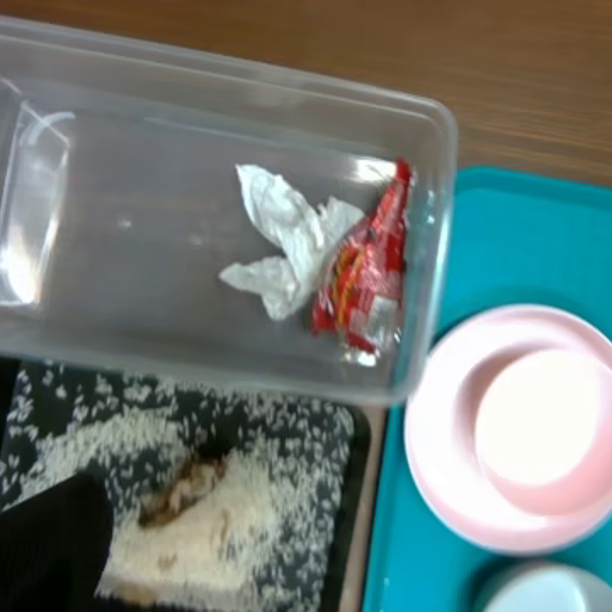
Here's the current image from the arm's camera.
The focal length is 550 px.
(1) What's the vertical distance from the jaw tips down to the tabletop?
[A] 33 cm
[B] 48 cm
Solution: A
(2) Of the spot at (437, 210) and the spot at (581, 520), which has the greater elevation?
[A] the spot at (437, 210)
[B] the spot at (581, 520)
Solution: A
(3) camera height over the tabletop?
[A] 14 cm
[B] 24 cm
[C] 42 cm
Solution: C
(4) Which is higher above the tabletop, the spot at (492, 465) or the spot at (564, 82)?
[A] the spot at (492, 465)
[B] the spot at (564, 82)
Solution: A
